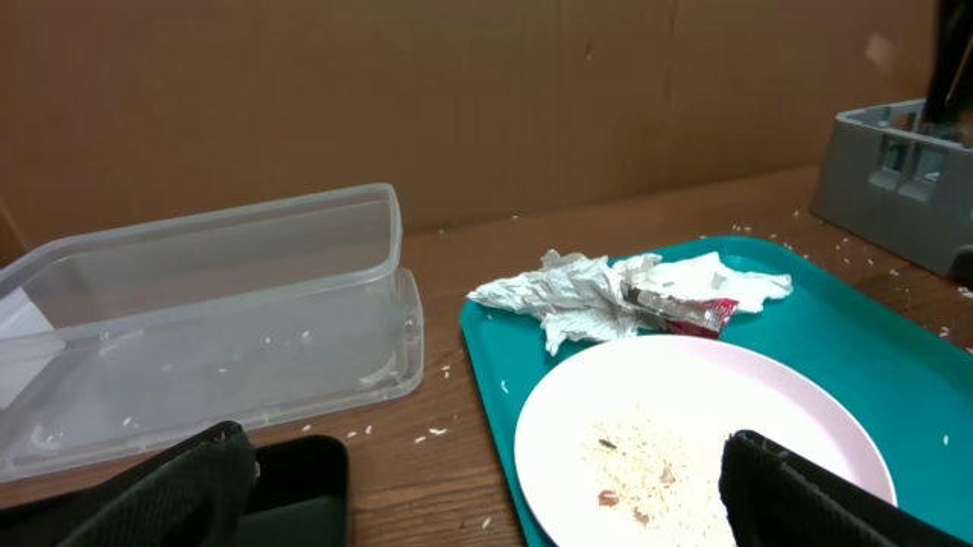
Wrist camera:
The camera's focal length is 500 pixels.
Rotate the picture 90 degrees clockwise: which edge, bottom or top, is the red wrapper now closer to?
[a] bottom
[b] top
[a] bottom
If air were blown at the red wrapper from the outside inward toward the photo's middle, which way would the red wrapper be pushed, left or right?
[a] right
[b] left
[b] left
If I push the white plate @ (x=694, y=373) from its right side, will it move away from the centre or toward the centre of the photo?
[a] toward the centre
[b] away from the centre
[a] toward the centre
